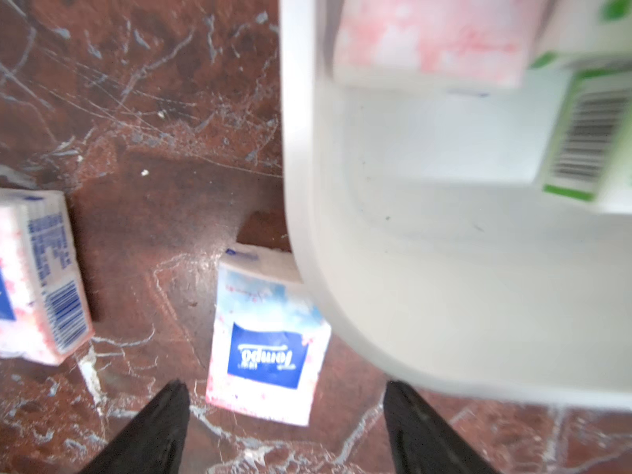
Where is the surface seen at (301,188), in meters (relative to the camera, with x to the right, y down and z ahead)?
(-0.003, -0.009, 0.054)

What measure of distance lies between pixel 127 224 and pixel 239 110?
3.00 inches

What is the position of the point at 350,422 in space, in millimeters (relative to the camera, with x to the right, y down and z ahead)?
(20, 107, 168)

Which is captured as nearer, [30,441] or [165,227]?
[165,227]

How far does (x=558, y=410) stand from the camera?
16.7cm

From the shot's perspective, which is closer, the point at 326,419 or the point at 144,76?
the point at 144,76

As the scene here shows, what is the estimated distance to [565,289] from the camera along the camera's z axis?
109 mm

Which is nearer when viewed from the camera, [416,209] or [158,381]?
[416,209]

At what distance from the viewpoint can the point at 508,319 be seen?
0.093 meters

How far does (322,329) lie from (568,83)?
0.406ft

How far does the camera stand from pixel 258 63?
0.335 feet

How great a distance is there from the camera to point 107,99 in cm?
10.3

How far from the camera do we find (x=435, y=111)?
10.8 centimetres

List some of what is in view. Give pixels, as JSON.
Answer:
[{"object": "storage box", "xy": [408, 288]}]

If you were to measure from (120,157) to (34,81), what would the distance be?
43mm

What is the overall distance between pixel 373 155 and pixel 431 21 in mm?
45

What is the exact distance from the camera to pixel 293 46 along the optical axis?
4.5cm

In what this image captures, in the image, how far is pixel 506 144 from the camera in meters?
0.114
